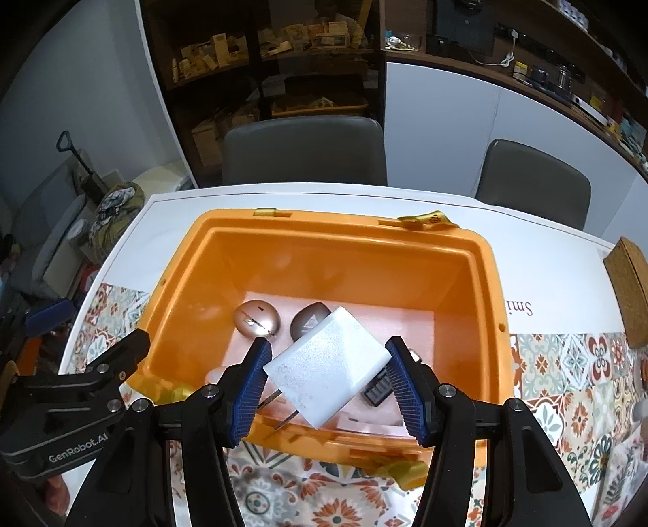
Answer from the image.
[request] Given 100 millimetres, is the orange bin at pixel <465, 259> nearer the camera than that?
[reply] no
[request] Given 44 millimetres, is the white charger at pixel <326, 367> nearer the camera than that?
[reply] no
[request] Given 500 millimetres, is pixel <384, 416> nearer the camera than that?
[reply] yes
